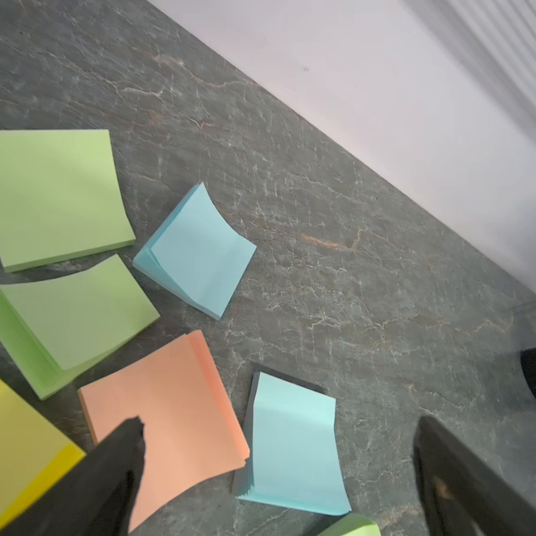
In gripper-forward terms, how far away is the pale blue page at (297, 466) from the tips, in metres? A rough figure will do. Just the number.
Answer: 0.06
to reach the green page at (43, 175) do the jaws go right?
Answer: No.
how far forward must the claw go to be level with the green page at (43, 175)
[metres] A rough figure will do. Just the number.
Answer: 0.13
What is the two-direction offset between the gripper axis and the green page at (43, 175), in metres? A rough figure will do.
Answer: left 0.15 and up 0.05
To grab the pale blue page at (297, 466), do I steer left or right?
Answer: right
